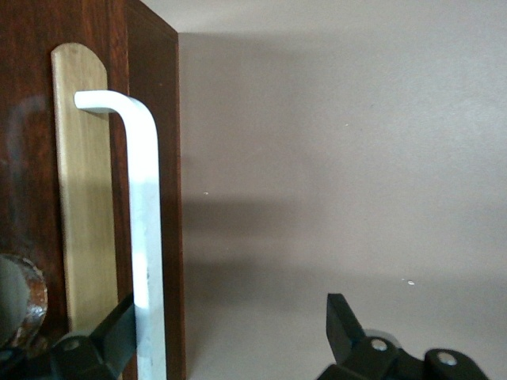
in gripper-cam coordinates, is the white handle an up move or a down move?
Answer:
Up
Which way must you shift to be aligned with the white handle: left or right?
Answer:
Left
